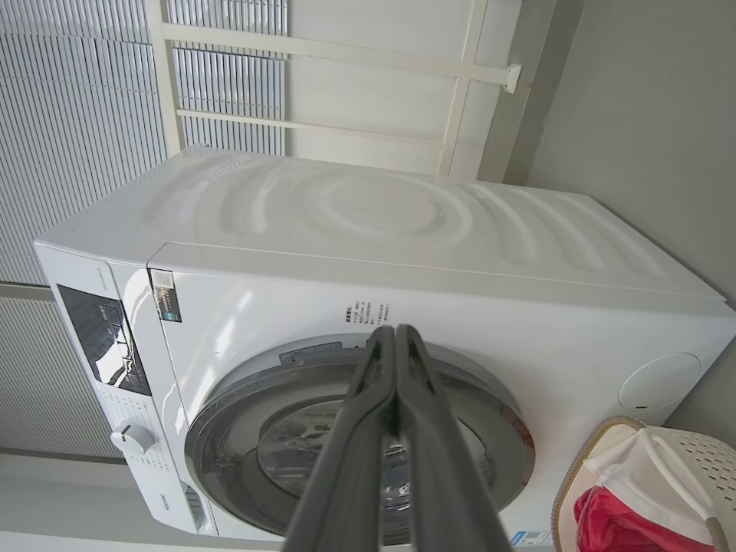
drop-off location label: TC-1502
[request] For this image, is the camera closer to the surface at (363,232) or not, when compared with the surface at (553,50)?
[reply] Yes.
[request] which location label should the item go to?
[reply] TC-1502
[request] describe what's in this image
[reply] A sideways view of a white front-loading appliance with a dark door, a basket holding red and white cloth beside it, and grey gripper fingers in front.
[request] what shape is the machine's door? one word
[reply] round
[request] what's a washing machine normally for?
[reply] washing clothes
[request] How far into the scene is the washing machine at (392,231), counting from the camera?
[reply] 53.1 cm.
